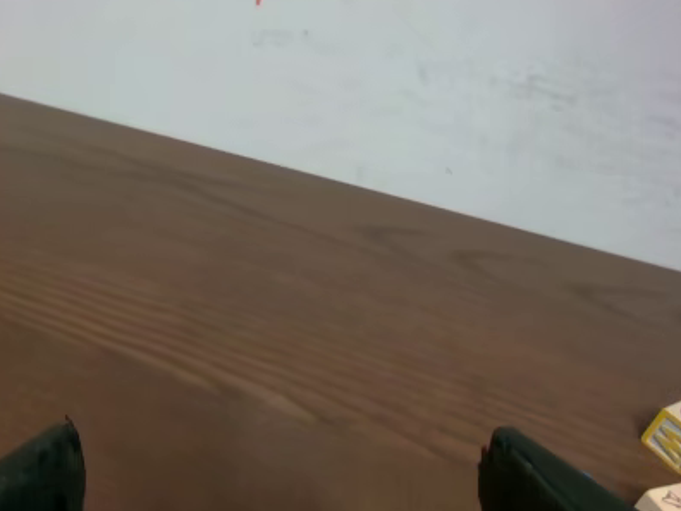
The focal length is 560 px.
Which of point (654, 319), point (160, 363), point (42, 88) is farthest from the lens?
point (42, 88)

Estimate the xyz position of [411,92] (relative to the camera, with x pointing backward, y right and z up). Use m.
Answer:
(-0.564, 0.069, 0.162)

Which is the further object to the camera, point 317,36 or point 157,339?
point 317,36

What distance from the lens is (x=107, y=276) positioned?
15.38 inches

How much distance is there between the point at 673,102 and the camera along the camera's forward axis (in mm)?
536

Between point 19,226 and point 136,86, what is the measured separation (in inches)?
10.01

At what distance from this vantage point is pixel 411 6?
0.528 meters

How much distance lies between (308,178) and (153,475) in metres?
0.402

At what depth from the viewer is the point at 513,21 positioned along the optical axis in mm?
522

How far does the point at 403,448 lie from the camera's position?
0.322 meters

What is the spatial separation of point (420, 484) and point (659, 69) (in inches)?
17.12

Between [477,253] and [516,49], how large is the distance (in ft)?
0.630

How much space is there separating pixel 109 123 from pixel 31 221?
0.240 m

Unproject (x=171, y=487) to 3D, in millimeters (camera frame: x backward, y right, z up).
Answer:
(-264, -83, -113)

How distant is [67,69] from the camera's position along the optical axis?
2.005 feet

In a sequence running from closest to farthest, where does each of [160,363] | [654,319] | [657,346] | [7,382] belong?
1. [7,382]
2. [160,363]
3. [657,346]
4. [654,319]

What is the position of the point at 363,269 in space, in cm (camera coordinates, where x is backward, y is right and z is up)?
(-47.9, 1.8, -1.2)

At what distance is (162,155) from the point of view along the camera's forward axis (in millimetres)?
587

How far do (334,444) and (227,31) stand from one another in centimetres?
43.5

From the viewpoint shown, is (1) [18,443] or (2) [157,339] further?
(2) [157,339]

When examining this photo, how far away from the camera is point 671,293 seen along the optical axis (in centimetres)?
56.6

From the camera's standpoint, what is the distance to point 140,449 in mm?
277

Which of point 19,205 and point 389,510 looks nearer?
point 389,510
